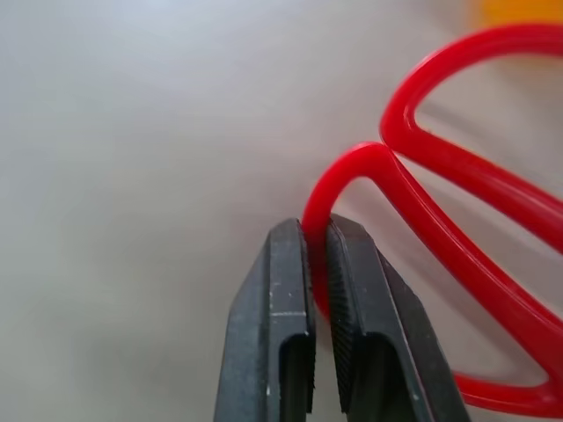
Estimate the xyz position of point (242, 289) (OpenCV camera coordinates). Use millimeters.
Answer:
(-8, 16, 70)

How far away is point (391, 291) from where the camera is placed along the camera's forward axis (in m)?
0.066

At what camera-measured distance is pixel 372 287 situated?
6.6 centimetres

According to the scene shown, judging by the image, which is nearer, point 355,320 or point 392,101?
point 355,320

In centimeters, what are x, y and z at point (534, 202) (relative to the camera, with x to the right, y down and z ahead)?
(6.1, -0.2, 8.3)

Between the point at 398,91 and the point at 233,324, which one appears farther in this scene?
the point at 398,91

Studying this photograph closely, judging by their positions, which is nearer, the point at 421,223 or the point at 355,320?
the point at 355,320

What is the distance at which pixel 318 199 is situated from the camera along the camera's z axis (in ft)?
0.294

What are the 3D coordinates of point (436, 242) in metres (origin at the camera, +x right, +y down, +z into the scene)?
(0.039, 0.008, 0.087)

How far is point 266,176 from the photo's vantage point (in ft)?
0.332

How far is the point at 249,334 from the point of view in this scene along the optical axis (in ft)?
0.200

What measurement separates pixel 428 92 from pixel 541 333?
0.067 m

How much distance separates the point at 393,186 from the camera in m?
0.089

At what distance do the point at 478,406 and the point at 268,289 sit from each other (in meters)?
0.066

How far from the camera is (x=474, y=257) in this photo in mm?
86

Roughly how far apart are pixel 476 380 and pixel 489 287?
27 millimetres

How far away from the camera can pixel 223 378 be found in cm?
5.6

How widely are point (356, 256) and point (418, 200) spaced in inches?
1.07

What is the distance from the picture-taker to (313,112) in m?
0.106
